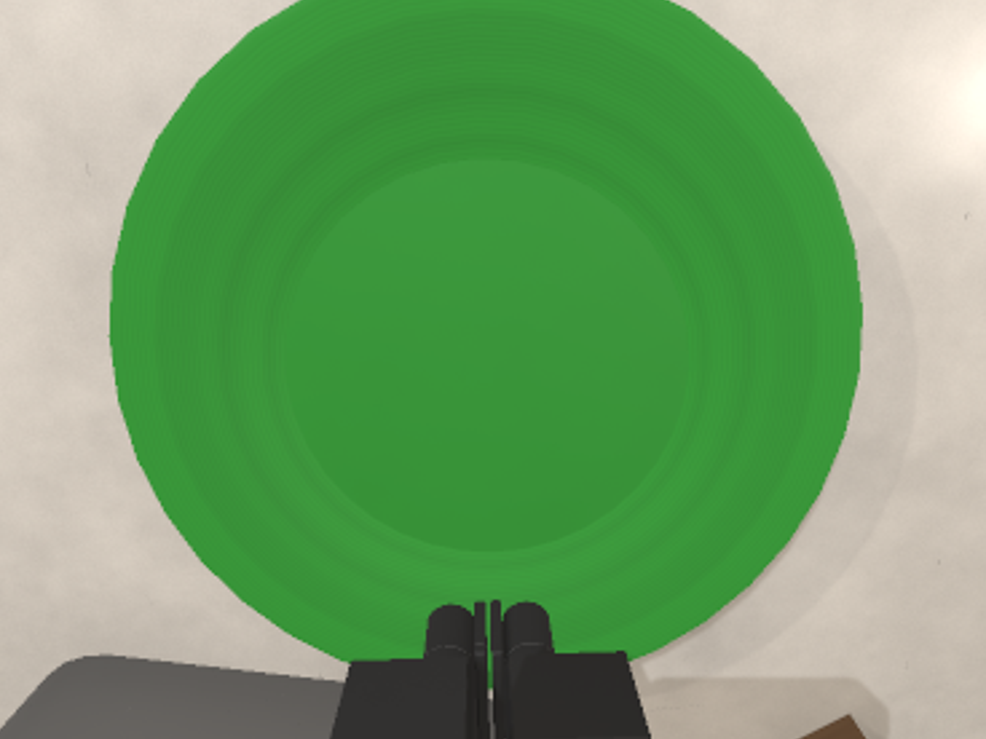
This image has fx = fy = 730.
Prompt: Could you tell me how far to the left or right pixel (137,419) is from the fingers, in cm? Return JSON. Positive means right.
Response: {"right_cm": -12.4}

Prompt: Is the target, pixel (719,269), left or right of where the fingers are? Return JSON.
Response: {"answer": "right"}

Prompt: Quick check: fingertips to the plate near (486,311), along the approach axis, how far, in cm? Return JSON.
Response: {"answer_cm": 13.7}

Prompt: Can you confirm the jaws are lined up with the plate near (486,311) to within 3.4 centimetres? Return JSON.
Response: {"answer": false}

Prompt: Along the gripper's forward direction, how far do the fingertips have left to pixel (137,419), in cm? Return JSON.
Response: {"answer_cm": 12.2}

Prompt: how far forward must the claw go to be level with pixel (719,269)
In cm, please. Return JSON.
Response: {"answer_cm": 13.1}

